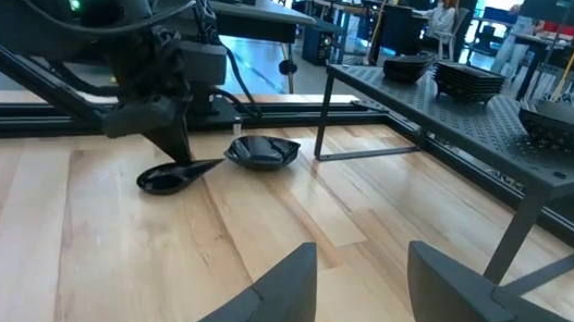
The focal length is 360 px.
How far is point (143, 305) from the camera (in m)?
0.265
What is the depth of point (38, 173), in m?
0.382
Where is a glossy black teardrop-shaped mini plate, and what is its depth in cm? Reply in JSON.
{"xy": [165, 178], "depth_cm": 39.4}
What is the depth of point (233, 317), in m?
0.061
